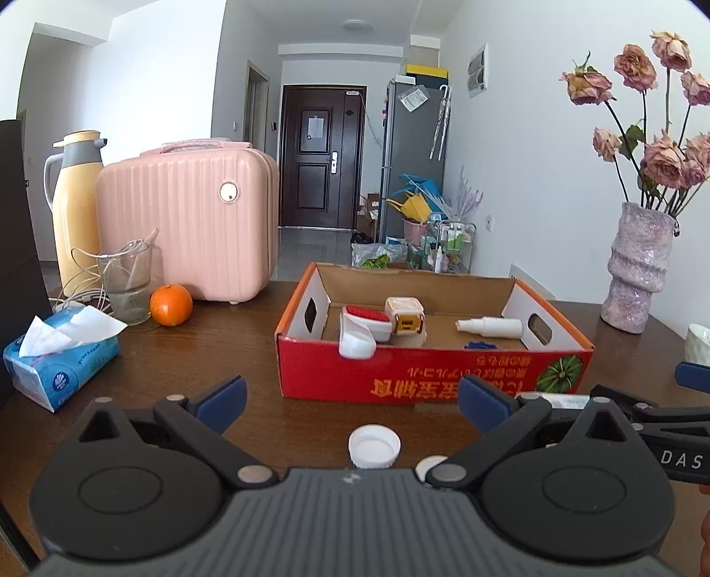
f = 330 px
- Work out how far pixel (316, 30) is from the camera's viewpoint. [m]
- ~3.040m
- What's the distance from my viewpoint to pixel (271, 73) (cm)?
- ~346.2cm
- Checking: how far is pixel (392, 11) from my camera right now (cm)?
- ~243.3cm
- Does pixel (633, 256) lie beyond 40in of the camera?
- No
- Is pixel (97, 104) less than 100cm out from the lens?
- No
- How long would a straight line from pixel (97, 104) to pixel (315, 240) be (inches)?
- ~120.4in
